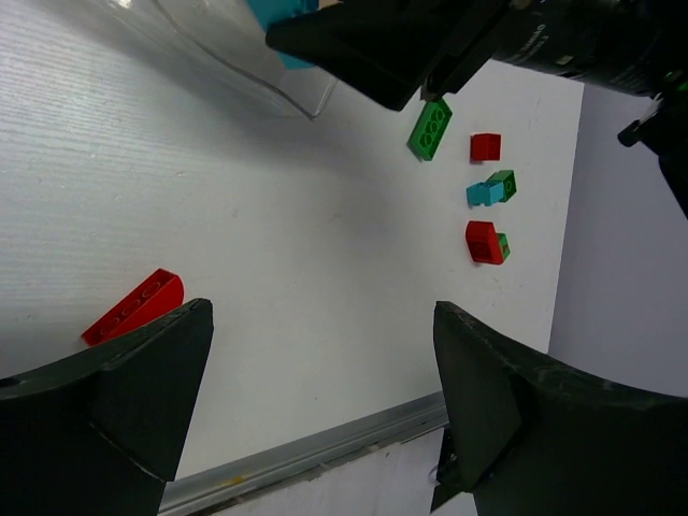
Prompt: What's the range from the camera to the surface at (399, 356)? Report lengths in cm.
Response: 47 cm from the camera.

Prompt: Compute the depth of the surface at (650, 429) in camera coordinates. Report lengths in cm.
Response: It's 5 cm away.

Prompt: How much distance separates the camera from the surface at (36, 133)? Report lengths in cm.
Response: The depth is 23 cm.

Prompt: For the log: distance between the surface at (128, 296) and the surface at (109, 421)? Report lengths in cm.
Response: About 21 cm, straight-line.

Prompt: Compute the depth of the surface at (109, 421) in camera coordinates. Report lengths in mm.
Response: I'd estimate 84 mm.

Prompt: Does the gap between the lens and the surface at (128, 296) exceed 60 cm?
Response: no

